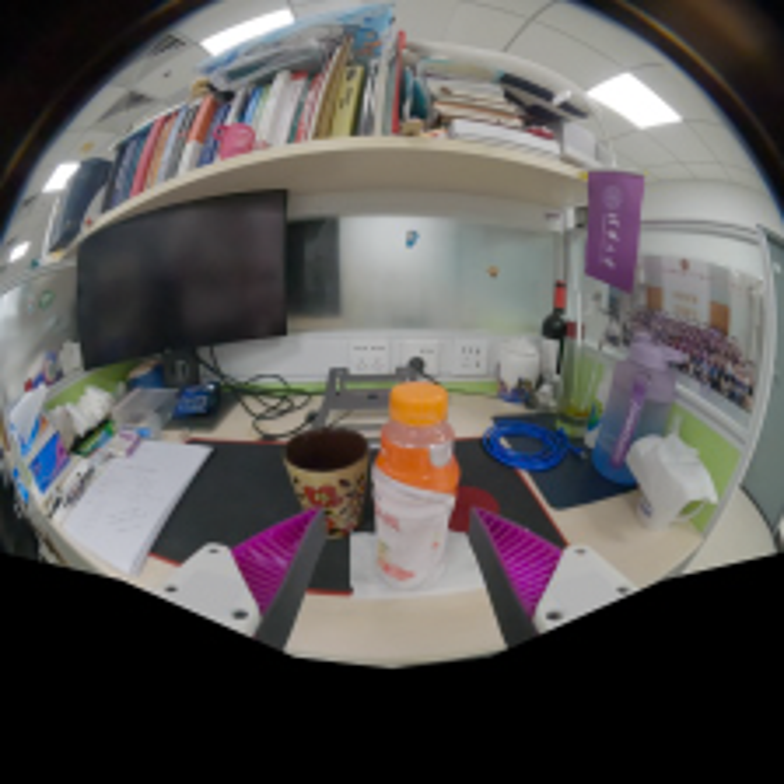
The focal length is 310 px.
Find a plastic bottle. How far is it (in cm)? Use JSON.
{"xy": [414, 470], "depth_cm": 20.0}
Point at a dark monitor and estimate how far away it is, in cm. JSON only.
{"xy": [208, 271], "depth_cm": 50.8}
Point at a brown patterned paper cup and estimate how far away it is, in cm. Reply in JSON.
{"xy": [316, 484], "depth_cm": 26.8}
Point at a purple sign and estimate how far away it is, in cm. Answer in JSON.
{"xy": [614, 197], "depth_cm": 29.5}
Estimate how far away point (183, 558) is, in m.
0.247
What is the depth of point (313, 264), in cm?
62.5
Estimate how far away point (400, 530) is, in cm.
21.6
